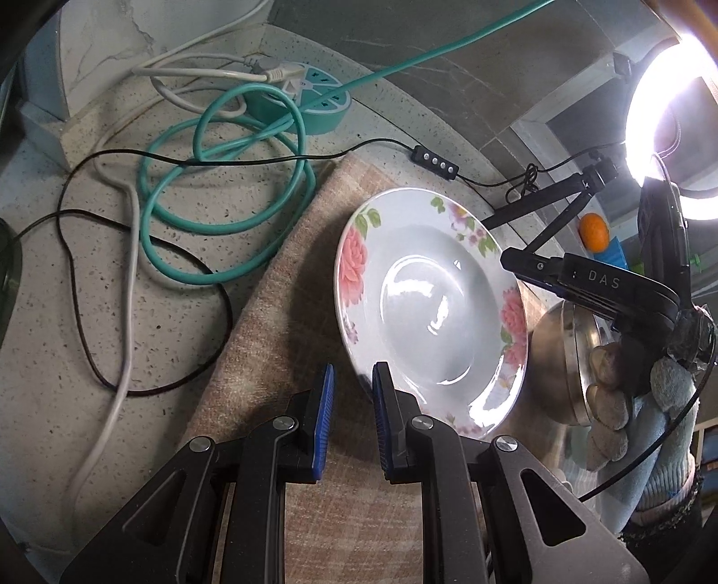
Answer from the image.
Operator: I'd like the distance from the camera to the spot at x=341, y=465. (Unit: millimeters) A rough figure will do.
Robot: 139
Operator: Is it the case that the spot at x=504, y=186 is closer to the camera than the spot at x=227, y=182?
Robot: no
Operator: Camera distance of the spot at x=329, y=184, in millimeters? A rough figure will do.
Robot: 184
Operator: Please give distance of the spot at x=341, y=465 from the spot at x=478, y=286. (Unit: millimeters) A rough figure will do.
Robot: 172
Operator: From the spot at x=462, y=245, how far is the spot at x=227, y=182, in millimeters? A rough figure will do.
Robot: 197
